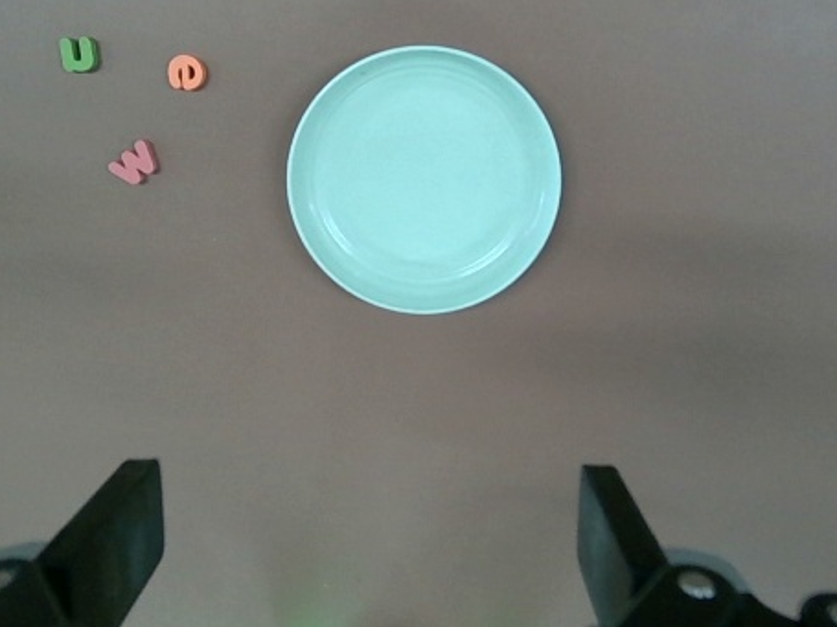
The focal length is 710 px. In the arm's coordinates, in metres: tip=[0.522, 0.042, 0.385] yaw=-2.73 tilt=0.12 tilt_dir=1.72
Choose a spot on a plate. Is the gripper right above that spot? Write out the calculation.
Plate: at (425, 171)
Spot straight below the gripper: (419, 184)
Error right in the image: about 0.004 m
Error up in the image: about 0.010 m
Image right, in the arm's axes = (cos(yaw), sin(yaw)) = (cos(-2.73), sin(-2.73)) = (-0.916, -0.400)
Image up, in the arm's axes = (-sin(yaw), cos(yaw)) = (0.400, -0.916)
Move = error right * image right + error up * image up = 0.004 * (-0.916, -0.400) + 0.010 * (0.400, -0.916) = (0.000, -0.011) m
Target = tip + move = (0.522, 0.042) + (0.000, -0.011) = (0.522, 0.031) m
Length of the move = sqrt(0.000^2 + (-0.011)^2) = 0.011 m
Lined up (within 0.02 m)? 0.011 < 0.02, so yes
